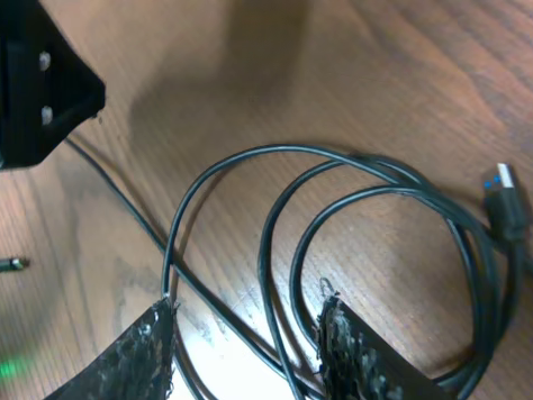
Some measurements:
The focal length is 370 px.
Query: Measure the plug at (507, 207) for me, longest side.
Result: I'd guess 37 mm.
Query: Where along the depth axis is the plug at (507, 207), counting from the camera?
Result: Approximately 161 mm.
